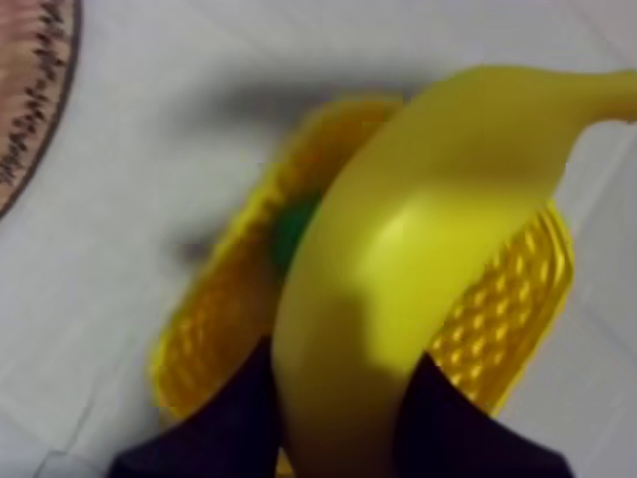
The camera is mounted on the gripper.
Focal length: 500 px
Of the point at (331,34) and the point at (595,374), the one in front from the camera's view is the point at (331,34).
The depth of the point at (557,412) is 14.3 inches.
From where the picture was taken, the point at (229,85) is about 12.2 inches away.
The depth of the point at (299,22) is 12.3 inches.
